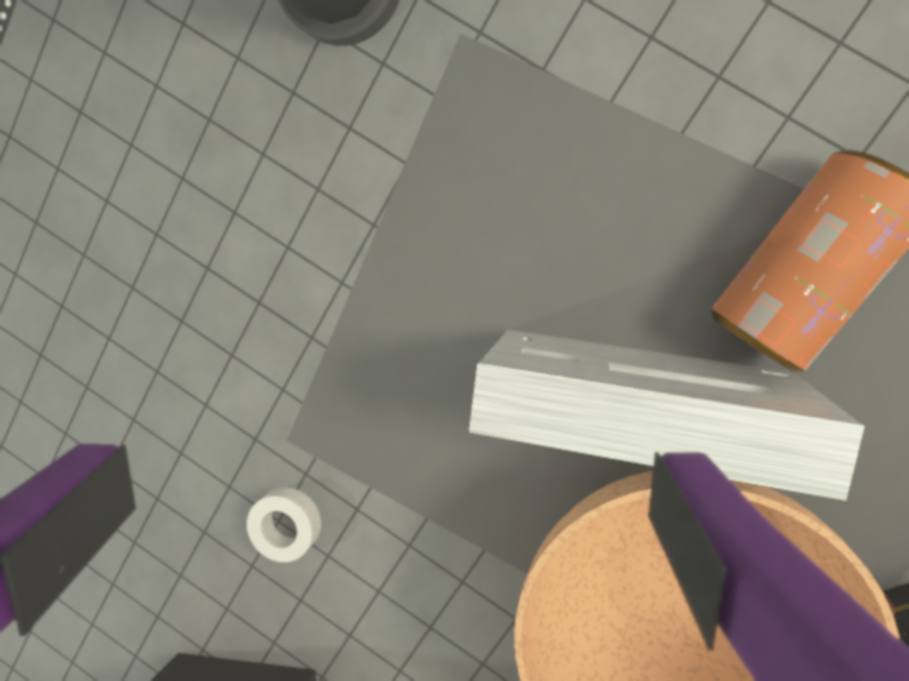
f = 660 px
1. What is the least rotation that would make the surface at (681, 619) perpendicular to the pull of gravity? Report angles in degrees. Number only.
0
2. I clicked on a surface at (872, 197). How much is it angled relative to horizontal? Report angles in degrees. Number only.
14
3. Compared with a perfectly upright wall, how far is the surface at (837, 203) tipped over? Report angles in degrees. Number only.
53
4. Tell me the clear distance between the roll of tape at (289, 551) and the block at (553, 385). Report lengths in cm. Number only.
18.8
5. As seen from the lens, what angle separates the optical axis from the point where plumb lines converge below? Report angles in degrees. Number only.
16
